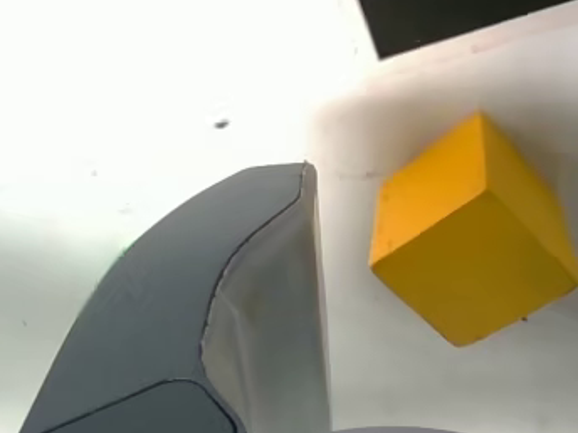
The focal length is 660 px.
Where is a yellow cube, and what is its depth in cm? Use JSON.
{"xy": [471, 239], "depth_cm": 16.4}
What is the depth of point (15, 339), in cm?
28.5
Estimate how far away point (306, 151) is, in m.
0.204
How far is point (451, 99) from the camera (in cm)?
18.6
